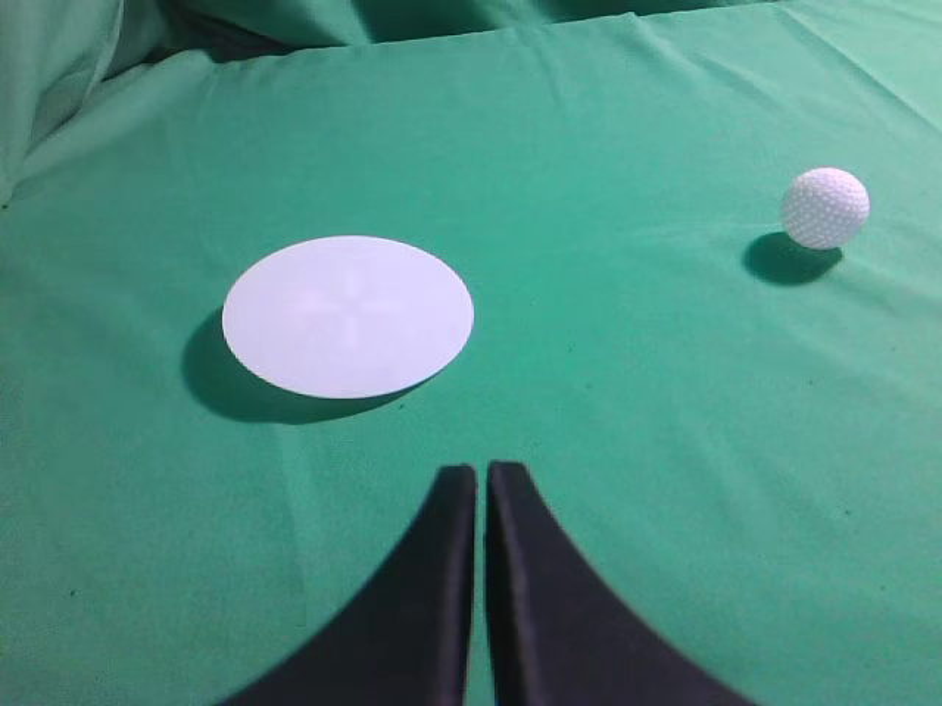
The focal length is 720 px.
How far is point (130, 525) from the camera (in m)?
0.25
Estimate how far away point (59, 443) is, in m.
0.28
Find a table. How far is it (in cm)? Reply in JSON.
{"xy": [635, 384], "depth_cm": 28.8}
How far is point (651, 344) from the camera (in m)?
0.30
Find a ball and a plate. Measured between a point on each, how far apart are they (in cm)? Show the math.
Ball: pixel (824, 206), depth ≈ 33.0 cm
Plate: pixel (349, 315), depth ≈ 32.2 cm
Gap in the image plane ≈ 22.0 cm
Depth gap = 33.0 - 32.2 = 0.8 cm
Straight-line distance = √(gap in the image plane² + depth gap²) = √(22.0² + 0.8²) = 22.0 cm
